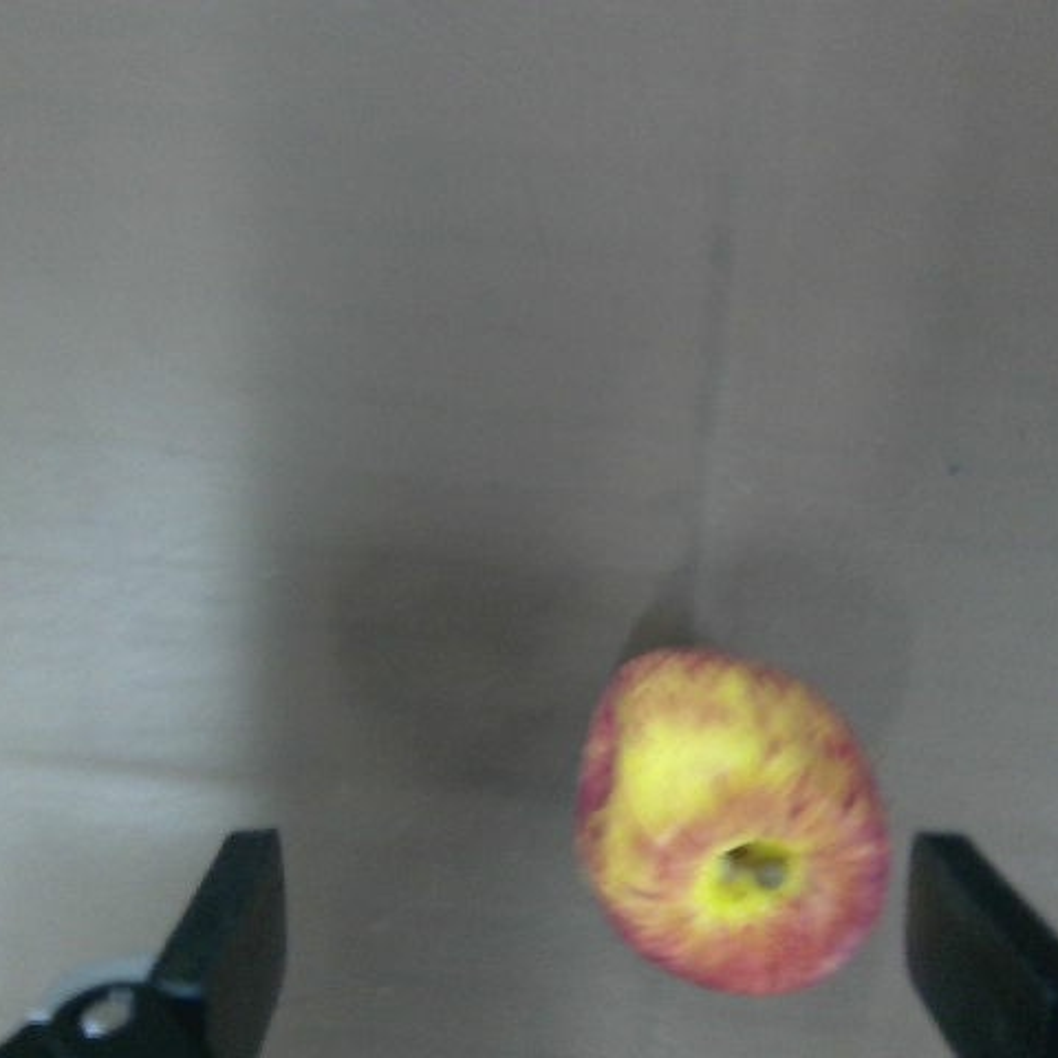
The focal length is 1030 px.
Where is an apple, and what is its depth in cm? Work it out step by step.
Pixel: (730, 816)
Edge pixels: (732, 657), (732, 990)
Size in pixels = 990 - 657 = 333 px
Actual size ≈ 7.5 cm
Depth = focal length · actual size / size in pixels = 1030 · 7.5 / 333 = 23.2 cm
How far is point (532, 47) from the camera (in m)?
0.26
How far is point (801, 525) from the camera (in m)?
0.28
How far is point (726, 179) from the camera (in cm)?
26.4
